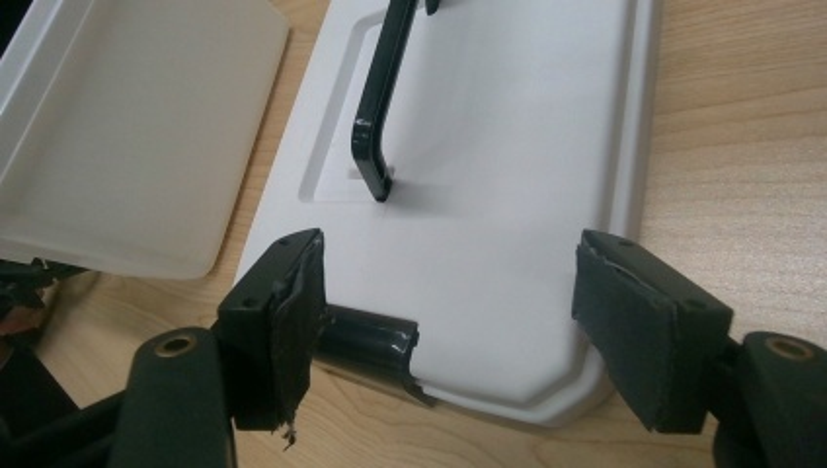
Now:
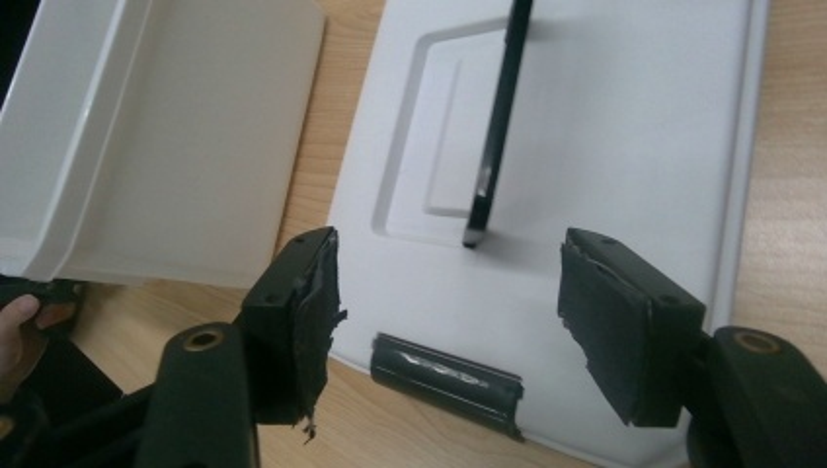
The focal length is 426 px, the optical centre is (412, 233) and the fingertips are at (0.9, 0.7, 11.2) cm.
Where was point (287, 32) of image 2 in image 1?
[247, 34]
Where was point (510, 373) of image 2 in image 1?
[407, 320]
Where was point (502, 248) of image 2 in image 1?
[408, 197]
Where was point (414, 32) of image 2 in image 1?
[353, 17]
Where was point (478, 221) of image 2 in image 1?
[375, 168]
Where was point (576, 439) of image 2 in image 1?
[467, 383]
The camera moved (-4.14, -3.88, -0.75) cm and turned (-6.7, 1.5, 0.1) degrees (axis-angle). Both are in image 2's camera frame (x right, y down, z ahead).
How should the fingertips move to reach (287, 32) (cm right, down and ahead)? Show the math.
Match in image 1: (247, 34)
Lens distortion: small
With the camera's turn undone = (247, 34) rotated by (6.7, -1.5, -0.1) degrees = (222, -33)
Shift in x = 222 - 287 = -65 px
Pixels from centre = 222 - 412 = -190 px
Depth = (focal length * move right - pixels from centre * move ahead) / shift = (426 * (-4.14) - (-190) * (-0.75)) / (-65) = (-1763.64 - 142.5) / (-65) = -1906.14 / (-65) = 29.3 cm
Right of the camera: about -8.7 cm
Down from the camera: about -13.9 cm
Offset = (right, down, depth) - fingertips = (-8.7, -13.9, 29.3) - (0.9, 0.7, 11.2) = (-9.6, -14.6, 18.1) cm
If I closed now, would that point be between the fingertips? no
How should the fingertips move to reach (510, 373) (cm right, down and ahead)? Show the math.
Match in image 1: (407, 320)
Lens distortion: small
With the camera's turn undone = (407, 320) rotated by (6.7, -1.5, -0.1) degrees = (396, 269)
Shift in x = 396 - 510 = -114 px
Pixels from centre = 396 - 412 = -16 px
Depth = (focal length * move right - pixels from centre * move ahead) / shift = (426 * (-4.14) - (-16) * (-0.75)) / (-114) = (-1763.64 - 12) / (-114) = -1775.64 / (-114) = 15.6 cm
Right of the camera = (x - centre x) * depth / focal length = (510 - 412) * 15.6 / 426 = 3.6 cm
Down from the camera = (y - centre y) * depth / focal length = (373 - 233) * 15.6 / 426 = 5.1 cm
Offset = (right, down, depth) - fingertips = (3.6, 5.1, 15.6) - (0.9, 0.7, 11.2) = (2.7, 4.4, 4.4) cm
If I closed now, would that point be between the fingertips? no
